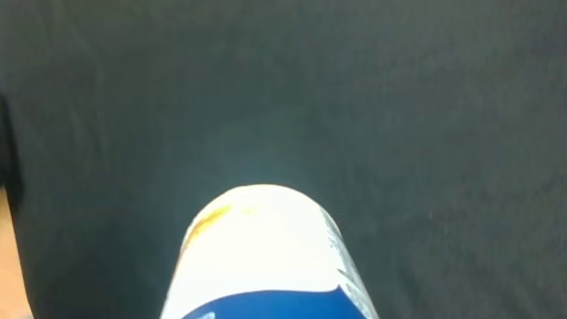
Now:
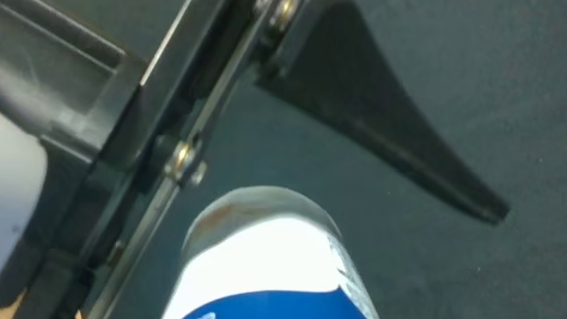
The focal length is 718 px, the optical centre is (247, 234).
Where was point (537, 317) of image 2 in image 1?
[486, 265]
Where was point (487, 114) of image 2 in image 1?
[446, 53]
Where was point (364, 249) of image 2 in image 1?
[315, 191]
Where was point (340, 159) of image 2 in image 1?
[293, 96]
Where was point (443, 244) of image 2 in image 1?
[395, 188]
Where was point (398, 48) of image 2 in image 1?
out of view
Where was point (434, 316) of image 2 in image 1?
[384, 261]
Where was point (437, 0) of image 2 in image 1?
out of view
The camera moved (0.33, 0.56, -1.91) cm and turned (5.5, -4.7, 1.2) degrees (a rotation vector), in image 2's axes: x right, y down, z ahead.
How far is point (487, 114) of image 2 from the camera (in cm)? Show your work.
In image 1: (446, 53)
Lens distortion: small
Without the rotation = (446, 53) rotated by (-5.5, 4.7, -1.2) degrees = (503, 116)
Disparity in x = 503 − 487 = 16 px
Pixels from centre = 503 − 247 = 256 px
Depth = (focal length × move right − pixels from centre × move ahead) / disparity = (718 × 0.33 − 256 × (-1.91)) / 16 = (236.94 − (-488.96)) / 16 = 725.9 / 16 = 45.4 cm
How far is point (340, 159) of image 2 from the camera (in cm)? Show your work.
In image 1: (293, 96)
Lens distortion: small
Without the rotation = (293, 96) rotated by (-5.5, 4.7, -1.2) degrees = (349, 164)
Disparity in x = 349 − 340 = 9 px, too small to triangulate
Depth by eye ≈ 48.1 cm
